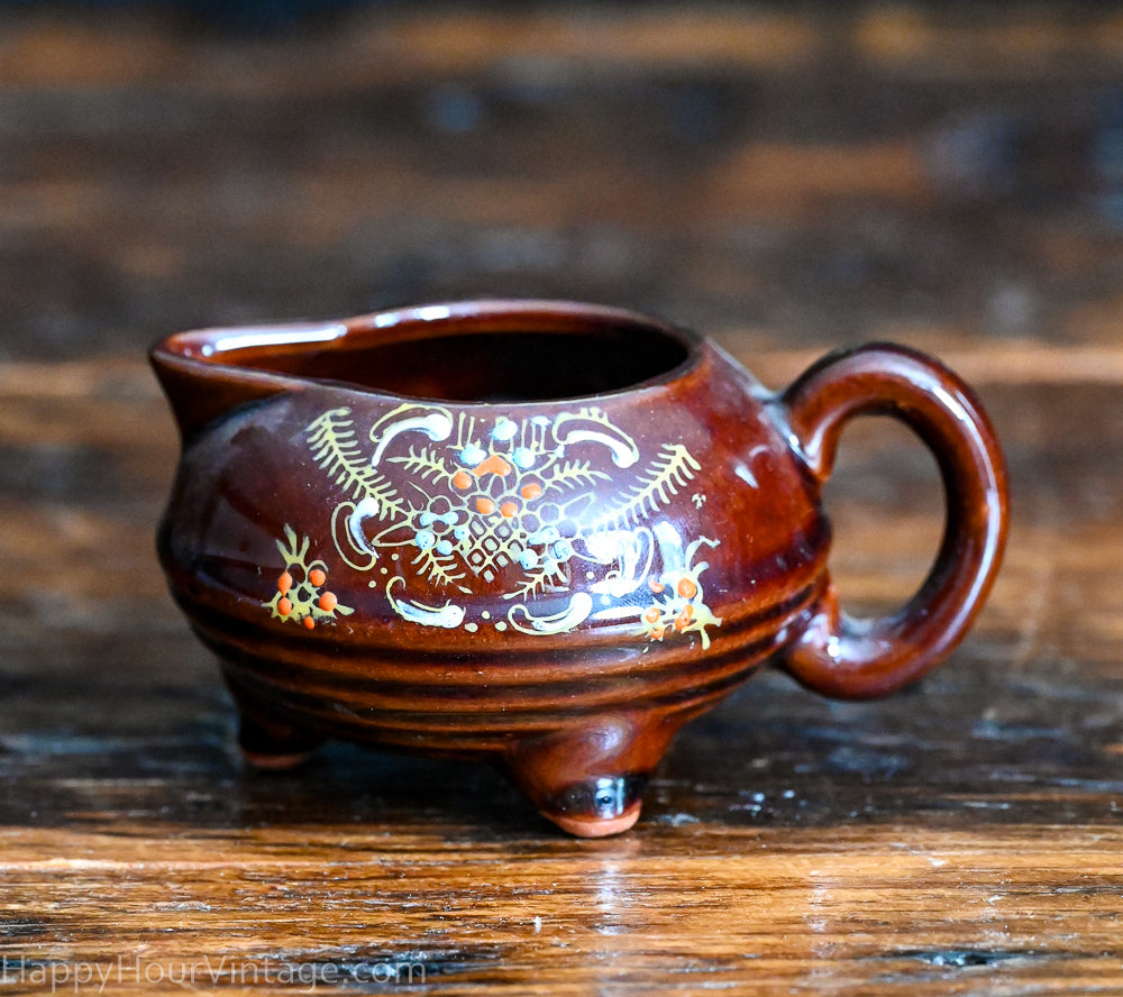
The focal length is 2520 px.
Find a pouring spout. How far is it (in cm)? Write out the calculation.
Pixel: (229, 367)
Edge pixels: (162, 387), (344, 331)
Apparent size = sqrt((344 - 162)^2 + (387 - 331)^2) = 190 px
True size: about 2.7 cm
Depth = focal length * true size / apparent size = 2520 * 2.7 / 190 = 35.8 cm
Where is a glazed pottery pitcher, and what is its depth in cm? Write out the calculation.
Pixel: (536, 537)
Edge pixels: (165, 530), (1001, 543)
Apparent size = sqrt((1001 - 165)^2 + (543 - 530)^2) = 836 px
True size: about 11.3 cm
Depth = focal length * true size / apparent size = 2520 * 11.3 / 836 = 34.1 cm
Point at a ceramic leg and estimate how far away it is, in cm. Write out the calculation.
Pixel: (590, 773)
Edge pixels: (525, 790), (666, 748)
Apparent size = sqrt((666 - 525)^2 + (790 - 748)^2) = 147 px
True size: about 2.0 cm
Depth = focal length * true size / apparent size = 2520 * 2.0 / 147 = 34.3 cm
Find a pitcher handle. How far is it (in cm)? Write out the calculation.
Pixel: (966, 522)
Edge pixels: (892, 691), (909, 350)
Apparent size = sqrt((909 - 892)^2 + (691 - 350)^2) = 341 px
True size: about 4.9 cm
Depth = focal length * true size / apparent size = 2520 * 4.9 / 341 = 36.2 cm
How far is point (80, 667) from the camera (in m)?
0.418
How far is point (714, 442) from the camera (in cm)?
34.6
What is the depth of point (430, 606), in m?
0.331
